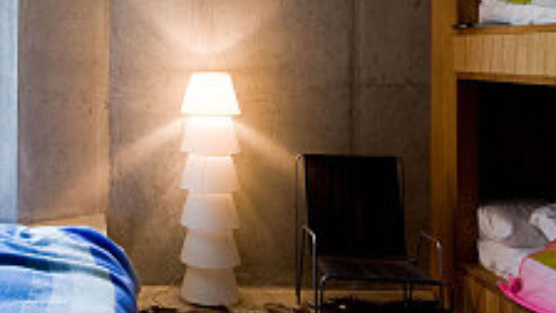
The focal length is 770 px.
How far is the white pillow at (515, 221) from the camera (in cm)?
374.2
